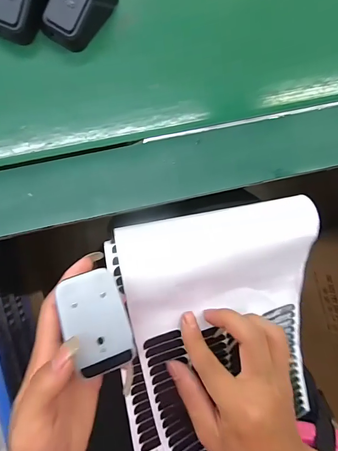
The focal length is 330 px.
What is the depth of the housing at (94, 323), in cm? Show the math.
Edges: (78, 275), (110, 371)
Real size ≈ 7.1 cm
Apparent size = √((110 - 78)² + (371 - 275)²) = 101 px
Depth = focal length × real size / apparent size = 330 × 7.1 / 101 = 23.2 cm
